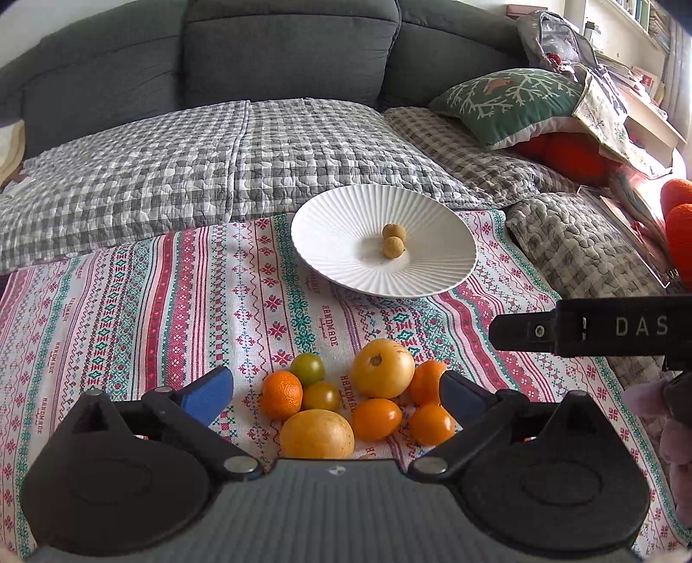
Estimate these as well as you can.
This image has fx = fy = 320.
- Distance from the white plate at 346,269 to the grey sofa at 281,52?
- 27.1 inches.
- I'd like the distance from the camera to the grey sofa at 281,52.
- 25.4 inches.
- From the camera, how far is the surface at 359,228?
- 15.7 inches.
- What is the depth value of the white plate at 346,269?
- 13.2 inches.
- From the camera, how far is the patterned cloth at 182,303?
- 12.3 inches.
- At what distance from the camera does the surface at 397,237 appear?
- 14.8 inches.
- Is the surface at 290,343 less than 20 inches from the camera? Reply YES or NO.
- YES.
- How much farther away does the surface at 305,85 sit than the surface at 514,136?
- 9.2 inches.
